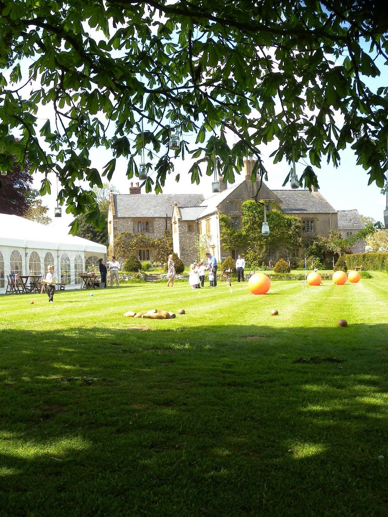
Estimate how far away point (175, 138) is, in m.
6.051
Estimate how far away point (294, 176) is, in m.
5.102
